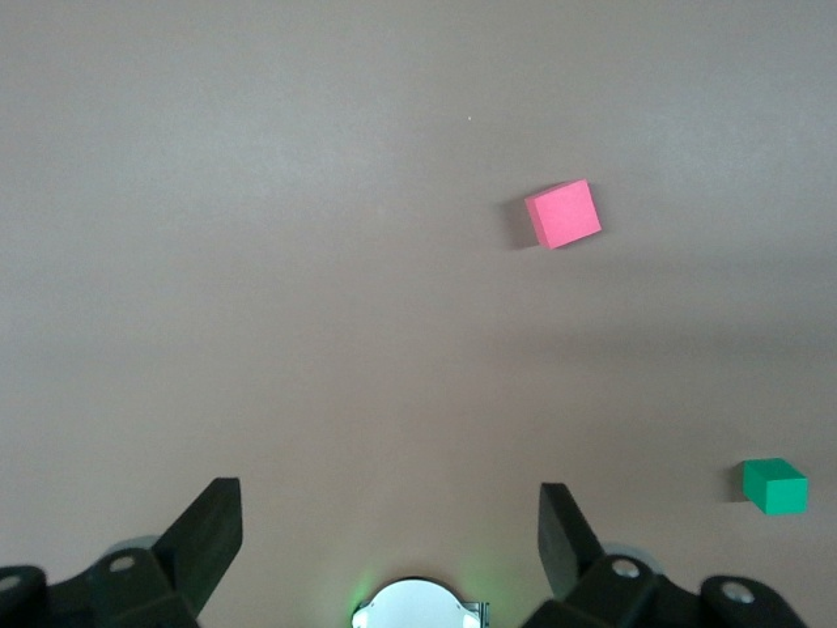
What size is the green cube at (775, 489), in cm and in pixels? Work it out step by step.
Real span: about 7.2 cm
Endpoints: (775, 458), (775, 514)
Span in the image = 514 - 458 = 56 px
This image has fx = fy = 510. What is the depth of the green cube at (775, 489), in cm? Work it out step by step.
Depth = focal length * real span / span in the image = 510 * 7.2 / 56 = 65.6 cm
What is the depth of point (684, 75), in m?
0.57
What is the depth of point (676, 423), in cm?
66.8
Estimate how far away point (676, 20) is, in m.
0.56
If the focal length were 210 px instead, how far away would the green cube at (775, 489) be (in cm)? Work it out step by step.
Depth = focal length * real span / span in the image = 210 * 7.2 / 56 = 27.0 cm
